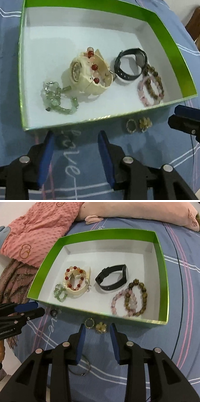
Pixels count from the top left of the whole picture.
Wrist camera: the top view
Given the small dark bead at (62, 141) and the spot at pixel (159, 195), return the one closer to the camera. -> The spot at pixel (159, 195).
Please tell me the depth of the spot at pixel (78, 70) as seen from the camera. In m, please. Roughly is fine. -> About 0.18 meters.
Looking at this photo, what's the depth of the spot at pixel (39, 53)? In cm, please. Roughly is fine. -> About 19 centimeters.
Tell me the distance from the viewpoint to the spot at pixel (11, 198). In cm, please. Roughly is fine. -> About 4 centimeters.
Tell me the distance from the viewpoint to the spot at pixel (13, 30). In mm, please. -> About 181 millimeters.
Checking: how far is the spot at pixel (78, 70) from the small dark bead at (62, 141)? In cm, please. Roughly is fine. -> About 9 centimeters.
